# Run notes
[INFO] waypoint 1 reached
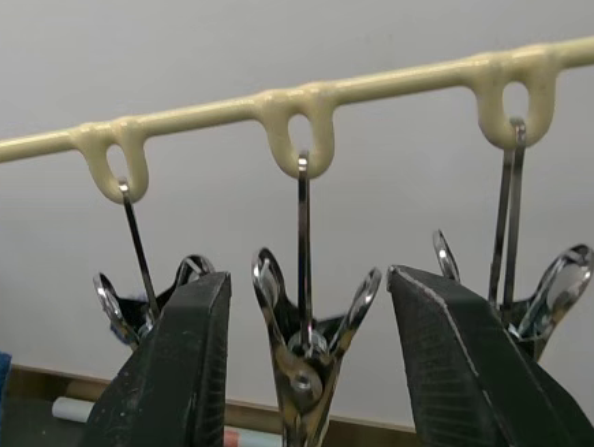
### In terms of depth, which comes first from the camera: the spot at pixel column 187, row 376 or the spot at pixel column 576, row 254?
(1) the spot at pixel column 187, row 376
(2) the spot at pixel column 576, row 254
(1)

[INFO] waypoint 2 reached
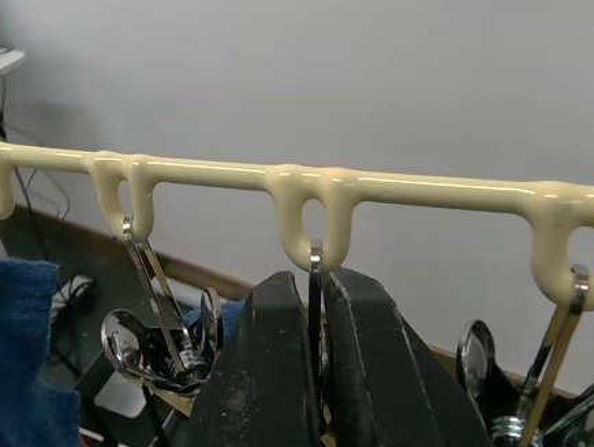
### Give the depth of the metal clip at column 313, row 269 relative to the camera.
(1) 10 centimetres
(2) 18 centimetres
(1)

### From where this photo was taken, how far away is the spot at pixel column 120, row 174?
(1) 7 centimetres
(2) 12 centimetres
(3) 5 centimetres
(2)

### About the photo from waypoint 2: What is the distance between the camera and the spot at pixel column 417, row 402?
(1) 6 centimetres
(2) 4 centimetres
(1)

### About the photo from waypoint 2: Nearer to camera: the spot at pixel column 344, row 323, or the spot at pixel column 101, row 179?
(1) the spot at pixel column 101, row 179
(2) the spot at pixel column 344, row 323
(2)

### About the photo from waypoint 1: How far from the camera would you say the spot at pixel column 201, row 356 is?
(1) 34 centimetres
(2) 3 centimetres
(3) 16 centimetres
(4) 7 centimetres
(4)

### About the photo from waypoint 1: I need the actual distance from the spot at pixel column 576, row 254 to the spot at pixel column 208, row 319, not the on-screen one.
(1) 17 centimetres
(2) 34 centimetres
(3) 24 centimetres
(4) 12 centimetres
(4)

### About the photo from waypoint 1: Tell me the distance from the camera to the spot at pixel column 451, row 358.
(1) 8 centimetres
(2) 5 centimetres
(1)

